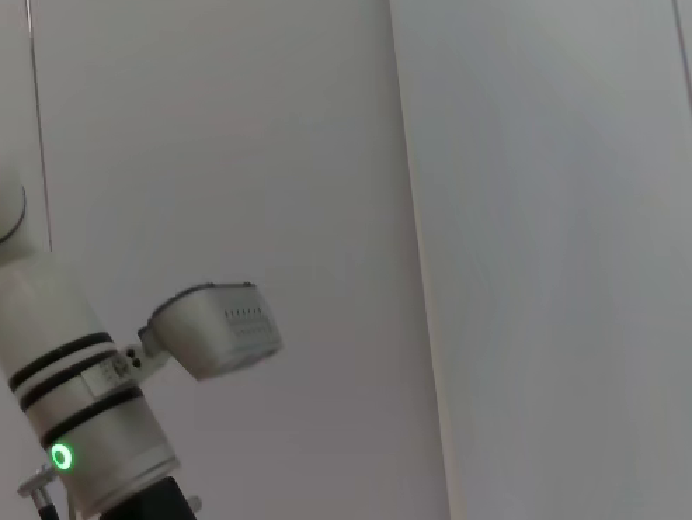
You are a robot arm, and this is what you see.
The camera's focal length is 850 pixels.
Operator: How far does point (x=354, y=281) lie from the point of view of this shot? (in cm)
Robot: By my estimate, point (x=354, y=281) is 87.7 cm from the camera.
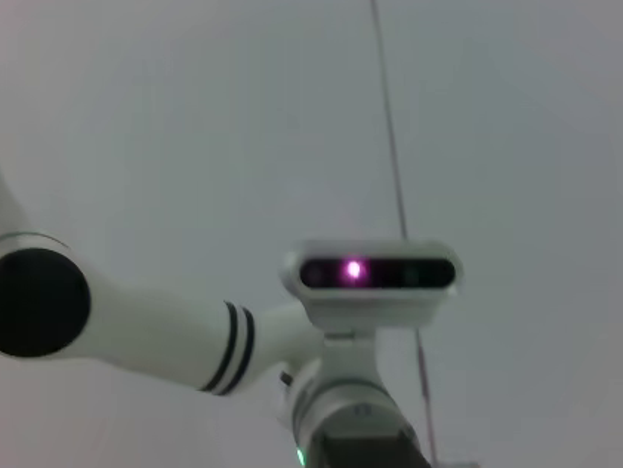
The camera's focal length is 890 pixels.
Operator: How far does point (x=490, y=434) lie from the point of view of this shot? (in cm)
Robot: By my estimate, point (x=490, y=434) is 87.0 cm from the camera.
